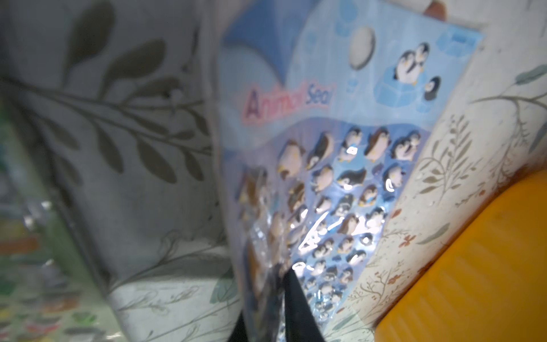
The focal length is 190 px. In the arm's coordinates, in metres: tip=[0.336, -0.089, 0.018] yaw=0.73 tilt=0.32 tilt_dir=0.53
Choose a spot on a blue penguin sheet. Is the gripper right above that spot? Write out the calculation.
Blue penguin sheet: at (337, 76)
Where the gripper would land: (273, 279)
Gap right in the picture ≈ 0.021 m
Gap up in the picture ≈ 0.086 m
Picture right, in the arm's axes = (cos(yaw), sin(yaw)) = (cos(0.73), sin(0.73)) = (0.745, 0.667)
Picture up, in the arm's axes = (-sin(yaw), cos(yaw)) = (-0.667, 0.745)
Move = gap right × picture right + gap up × picture up = 0.021 × (0.745, 0.667) + 0.086 × (-0.667, 0.745) = (-0.042, 0.078) m
Goal = tip + move = (0.336, -0.089) + (-0.042, 0.078) = (0.294, -0.011) m
Distance to move = √((-0.042)² + 0.078²) = 0.089 m
Lined up (within 0.02 m)? 0.089 ≥ 0.02, so no
